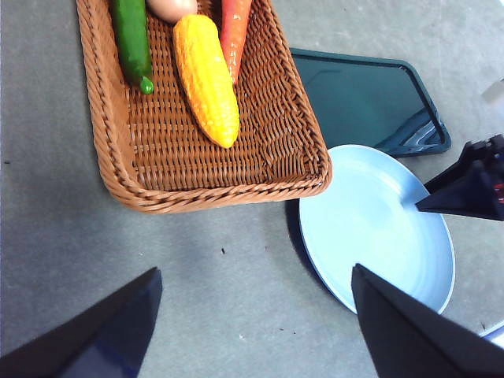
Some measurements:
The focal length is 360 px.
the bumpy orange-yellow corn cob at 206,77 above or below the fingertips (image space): above
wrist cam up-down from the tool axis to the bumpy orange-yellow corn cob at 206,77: up 5.2cm
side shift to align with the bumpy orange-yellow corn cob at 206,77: left 4.7cm
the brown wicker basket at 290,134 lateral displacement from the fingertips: right 3.1cm
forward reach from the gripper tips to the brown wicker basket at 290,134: 24.3cm
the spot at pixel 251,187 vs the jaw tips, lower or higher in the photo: higher
